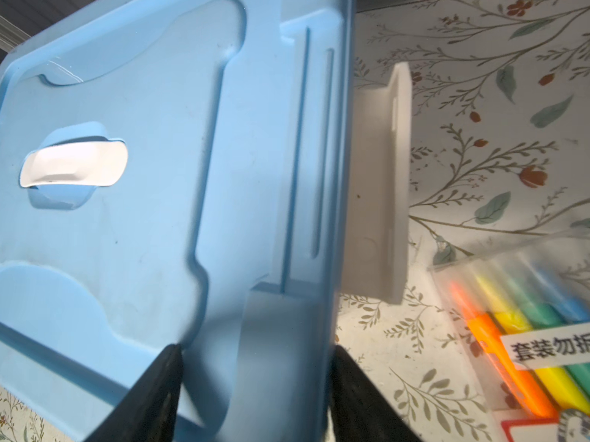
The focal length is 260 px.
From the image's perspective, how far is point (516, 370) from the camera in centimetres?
19.7

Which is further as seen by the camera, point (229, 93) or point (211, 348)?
point (229, 93)

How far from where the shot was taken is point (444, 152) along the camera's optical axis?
25.0 cm

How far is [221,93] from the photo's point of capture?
0.110 metres

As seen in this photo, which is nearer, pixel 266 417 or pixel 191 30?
pixel 266 417

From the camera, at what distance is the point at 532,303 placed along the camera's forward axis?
0.203 m

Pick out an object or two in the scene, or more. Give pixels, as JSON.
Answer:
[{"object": "white latch", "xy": [381, 170]}]

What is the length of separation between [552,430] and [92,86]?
1.151 ft

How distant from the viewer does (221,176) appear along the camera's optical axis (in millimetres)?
101

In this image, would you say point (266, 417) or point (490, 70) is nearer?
point (266, 417)

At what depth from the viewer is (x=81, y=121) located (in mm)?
141

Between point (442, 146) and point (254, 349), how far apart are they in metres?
0.247

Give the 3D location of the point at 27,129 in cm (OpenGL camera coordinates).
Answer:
(-20.5, 6.6, -16.4)

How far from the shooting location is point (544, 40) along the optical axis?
24.5 cm

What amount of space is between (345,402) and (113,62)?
0.205m

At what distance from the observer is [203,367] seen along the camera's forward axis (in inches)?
3.31

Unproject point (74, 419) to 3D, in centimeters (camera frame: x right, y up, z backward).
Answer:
(-8.8, -7.5, -9.2)
